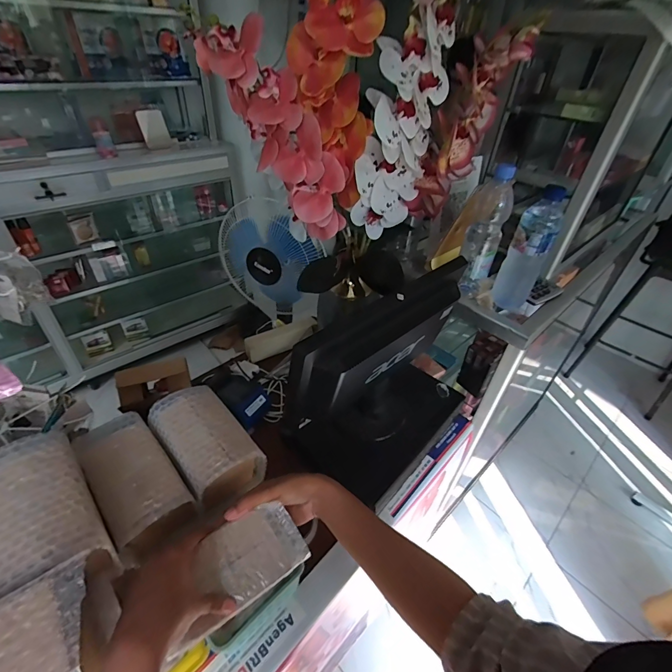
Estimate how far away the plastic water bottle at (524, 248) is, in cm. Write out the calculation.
Edge pixels: (556, 184), (503, 311)
Physical span ~ 25.0 cm
Apparent span = sqrt((556 - 503)**2 + (311 - 184)**2) = 138 px
Focal length ~ 360 px
Depth = focal length * physical span / apparent span = 360 * 25.0 / 138 = 65.2 cm
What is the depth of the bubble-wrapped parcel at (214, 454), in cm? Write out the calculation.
Edge pixels: (174, 392), (242, 494)
Physical span ~ 17.7 cm
Apparent span = sqrt((242 - 174)**2 + (494 - 392)**2) = 123 px
Depth = focal length * physical span / apparent span = 360 * 17.7 / 123 = 51.8 cm
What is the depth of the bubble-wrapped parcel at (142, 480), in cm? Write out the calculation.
Edge pixels: (105, 423), (162, 540)
Physical span ~ 17.1 cm
Apparent span = sqrt((162 - 105)**2 + (540 - 423)**2) = 130 px
Depth = focal length * physical span / apparent span = 360 * 17.1 / 130 = 47.4 cm
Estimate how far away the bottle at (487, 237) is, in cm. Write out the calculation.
Edge pixels: (505, 163), (467, 295)
Physical span ~ 26.7 cm
Apparent span = sqrt((505 - 467)**2 + (295 - 163)**2) = 137 px
Depth = focal length * physical span / apparent span = 360 * 26.7 / 137 = 70.2 cm
